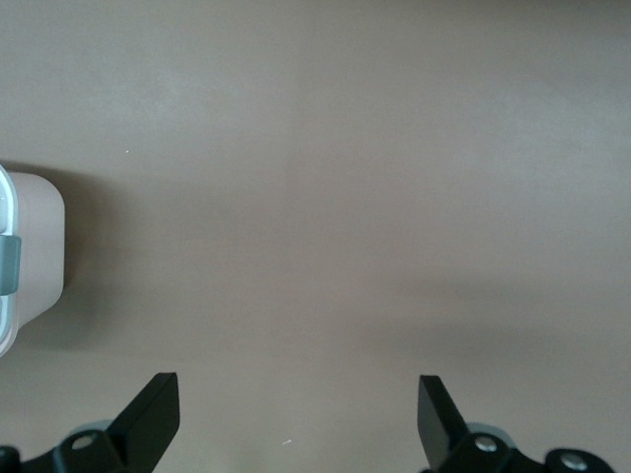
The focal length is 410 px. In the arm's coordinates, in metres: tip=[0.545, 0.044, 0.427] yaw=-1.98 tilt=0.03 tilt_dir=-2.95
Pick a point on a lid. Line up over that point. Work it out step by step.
Lid: pixel (4, 241)
Going straight down, the gripper lands at: (315, 238)
Gap right in the picture ≈ -0.323 m
Gap up in the picture ≈ 0.023 m
Picture right, in the arm's axes = (cos(yaw), sin(yaw)) = (cos(-1.98), sin(-1.98)) = (-0.398, -0.917)
Picture up, in the arm's axes = (-sin(yaw), cos(yaw)) = (0.917, -0.398)
Move = gap right × picture right + gap up × picture up = -0.323 × (-0.398, -0.917) + 0.023 × (0.917, -0.398) = (0.150, 0.287) m
Target = tip + move = (0.545, 0.044) + (0.150, 0.287) = (0.695, 0.331) m
Length of the move = √(0.150² + 0.287²) = 0.324 m
Already lined up (within 0.02 m)? 0.324 ≥ 0.02, so no
